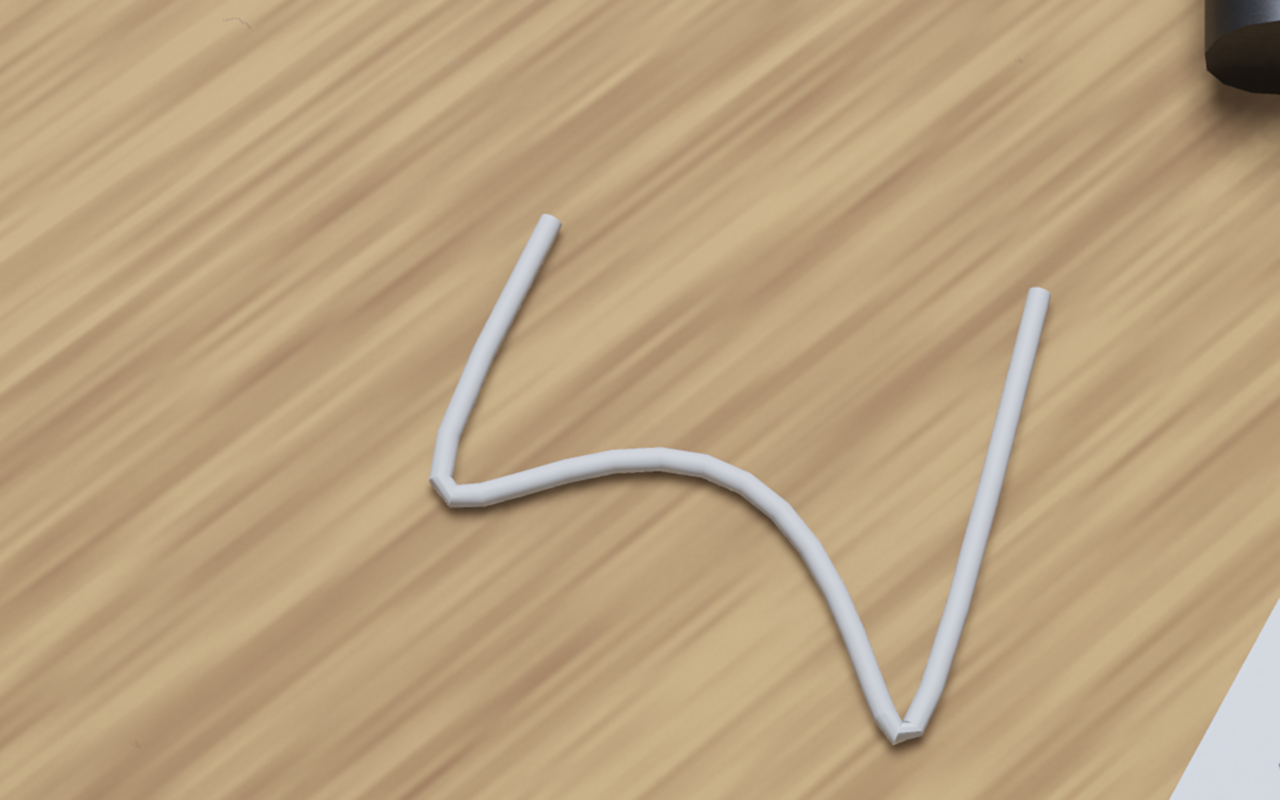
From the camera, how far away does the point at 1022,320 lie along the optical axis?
0.539 metres

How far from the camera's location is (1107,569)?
0.526 m

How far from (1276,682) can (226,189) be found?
0.195 meters

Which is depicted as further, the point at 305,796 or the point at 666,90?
the point at 666,90

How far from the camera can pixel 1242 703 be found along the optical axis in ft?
1.698

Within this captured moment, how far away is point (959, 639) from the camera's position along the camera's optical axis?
0.518 metres

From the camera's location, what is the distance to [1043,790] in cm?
51.1

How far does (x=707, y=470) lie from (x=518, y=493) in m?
0.031

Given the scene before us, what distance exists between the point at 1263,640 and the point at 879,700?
0.065 metres

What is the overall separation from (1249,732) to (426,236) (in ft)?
0.526

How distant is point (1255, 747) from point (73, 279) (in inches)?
8.31

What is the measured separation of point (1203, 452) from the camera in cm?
53.4

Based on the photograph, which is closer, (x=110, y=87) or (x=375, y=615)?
(x=375, y=615)

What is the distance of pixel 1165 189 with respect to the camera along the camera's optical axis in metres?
0.552

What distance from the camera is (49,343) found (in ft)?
1.759

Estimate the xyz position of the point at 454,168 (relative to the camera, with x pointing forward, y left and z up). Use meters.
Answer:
(0.550, 0.032, 0.040)

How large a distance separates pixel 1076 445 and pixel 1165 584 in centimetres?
2.8

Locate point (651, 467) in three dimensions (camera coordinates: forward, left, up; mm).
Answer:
(527, -2, -11)

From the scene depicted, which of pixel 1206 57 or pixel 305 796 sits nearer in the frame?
pixel 305 796

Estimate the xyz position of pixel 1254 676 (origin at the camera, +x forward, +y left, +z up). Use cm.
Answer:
(51.9, -10.0, -4.5)

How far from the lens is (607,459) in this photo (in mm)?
527
